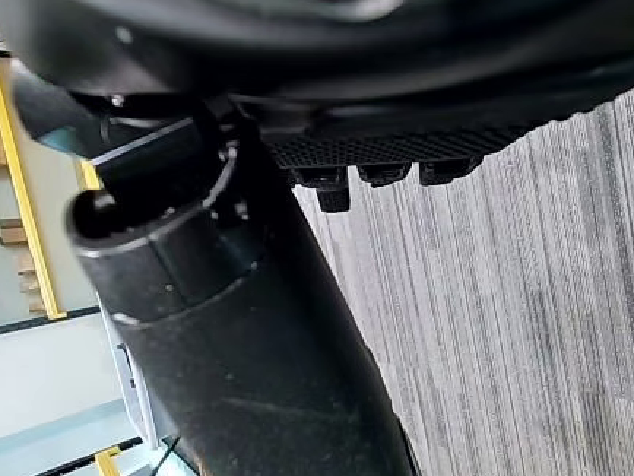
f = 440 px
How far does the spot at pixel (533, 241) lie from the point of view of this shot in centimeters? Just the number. 72.4
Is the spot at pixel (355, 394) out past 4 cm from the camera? Yes.
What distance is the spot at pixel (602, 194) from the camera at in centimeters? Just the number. 62.8
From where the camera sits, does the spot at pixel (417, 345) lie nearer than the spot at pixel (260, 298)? No.
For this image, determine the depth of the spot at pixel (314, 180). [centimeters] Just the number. 14.5
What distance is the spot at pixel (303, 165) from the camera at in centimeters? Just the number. 11.1
